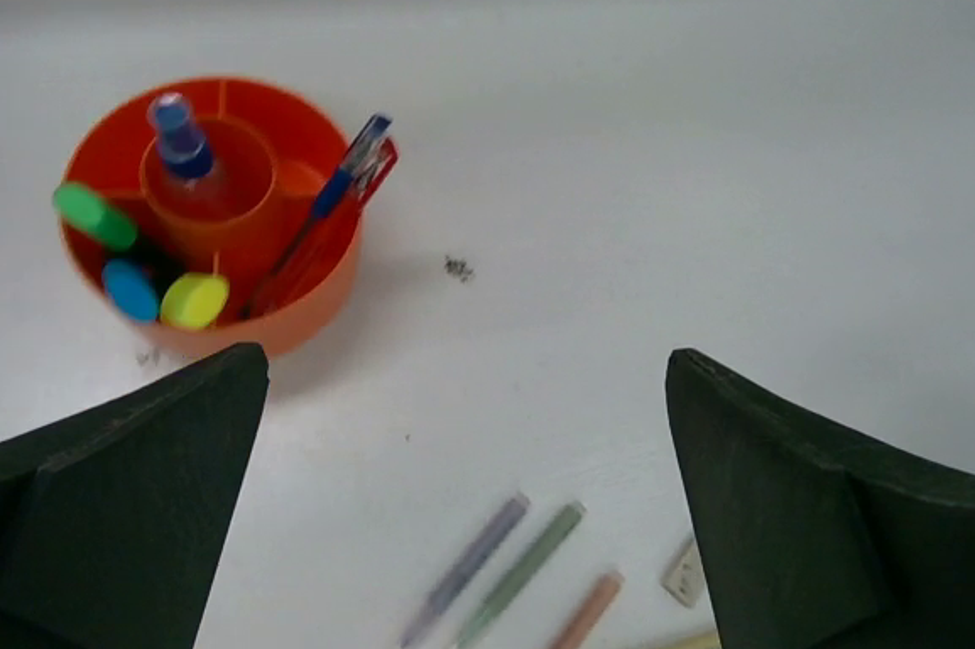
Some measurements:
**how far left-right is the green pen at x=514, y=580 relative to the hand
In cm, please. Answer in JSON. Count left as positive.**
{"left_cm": -2.1}

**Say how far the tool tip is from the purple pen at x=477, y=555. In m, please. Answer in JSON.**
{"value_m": 0.269}

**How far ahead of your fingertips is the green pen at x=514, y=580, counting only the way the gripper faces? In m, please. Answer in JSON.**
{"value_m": 0.025}

